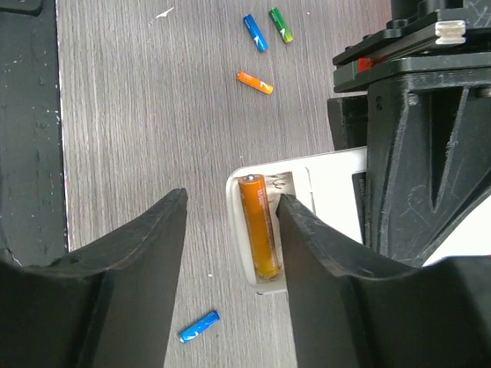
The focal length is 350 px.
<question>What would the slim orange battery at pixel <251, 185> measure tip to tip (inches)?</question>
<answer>1.6</answer>
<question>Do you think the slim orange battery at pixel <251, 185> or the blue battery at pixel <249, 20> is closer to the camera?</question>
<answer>slim orange battery</answer>
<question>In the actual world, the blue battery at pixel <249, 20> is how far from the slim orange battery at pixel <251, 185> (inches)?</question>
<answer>11.8</answer>
